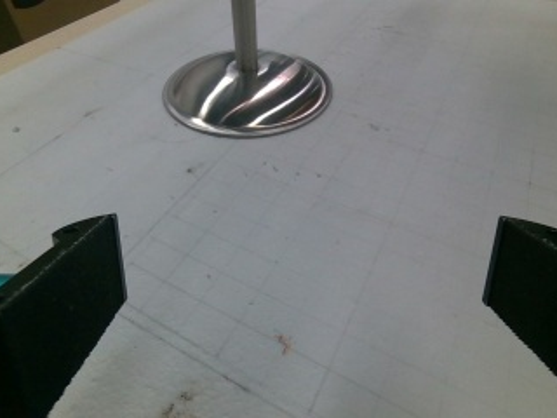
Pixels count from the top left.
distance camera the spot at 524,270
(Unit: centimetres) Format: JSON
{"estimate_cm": 8.7}

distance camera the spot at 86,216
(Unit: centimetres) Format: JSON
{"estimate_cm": 23.1}

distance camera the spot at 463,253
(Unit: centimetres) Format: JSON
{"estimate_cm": 21.7}

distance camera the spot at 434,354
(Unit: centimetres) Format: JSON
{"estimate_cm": 17.6}

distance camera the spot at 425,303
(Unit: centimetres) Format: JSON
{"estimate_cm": 19.4}

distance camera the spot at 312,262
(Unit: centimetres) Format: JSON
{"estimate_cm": 21.1}

